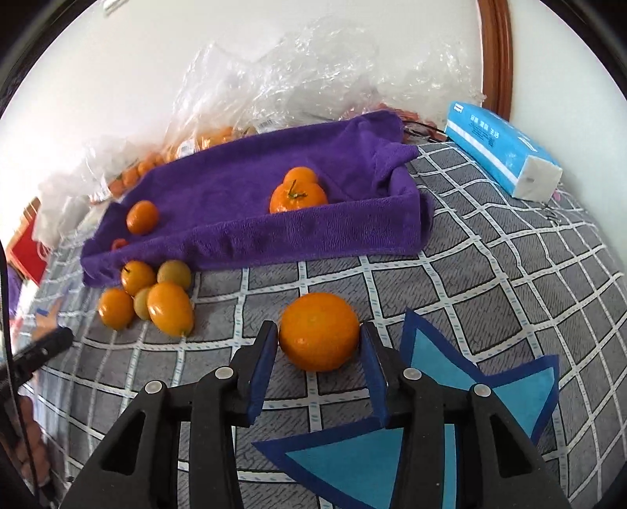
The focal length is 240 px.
Exceeds 2in in width: the big orange near (318, 333)? (yes/no) No
Could you estimate how far the big orange near (318, 333) is from the camera? Answer in a sentence. The big orange near (318, 333) sits about 4.0in away.
From the camera, how far is the purple towel near (212, 197)? Tell me briefly. 9.9in.
